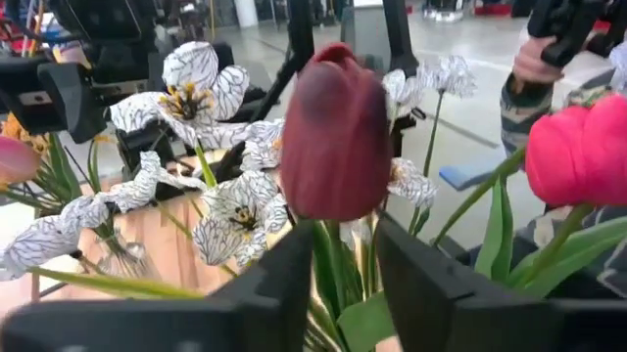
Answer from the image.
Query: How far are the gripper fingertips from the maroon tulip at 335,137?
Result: 3.5 centimeters
